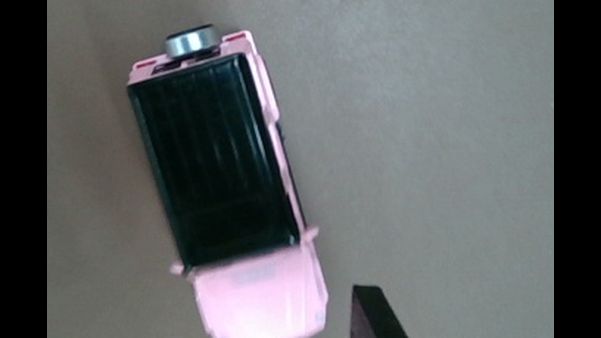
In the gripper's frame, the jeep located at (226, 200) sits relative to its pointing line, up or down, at 2.1 cm up.
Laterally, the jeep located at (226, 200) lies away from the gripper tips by 1.1 cm to the right.
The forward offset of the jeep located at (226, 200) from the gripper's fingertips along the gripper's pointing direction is 2.8 cm.
